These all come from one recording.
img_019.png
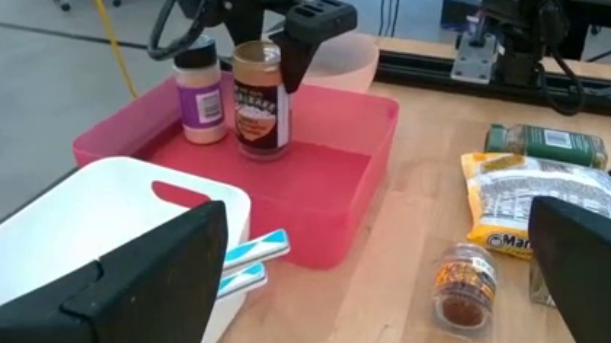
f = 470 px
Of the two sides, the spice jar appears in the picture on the left.
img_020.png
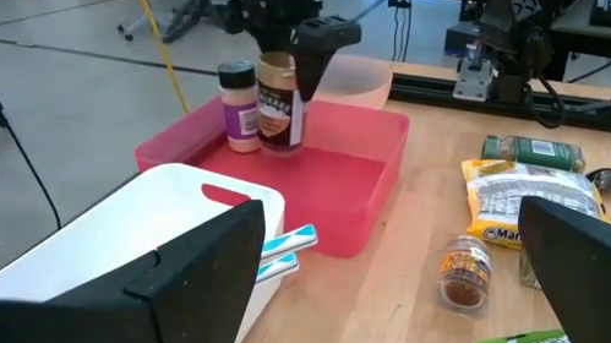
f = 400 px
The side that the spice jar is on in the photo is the right.
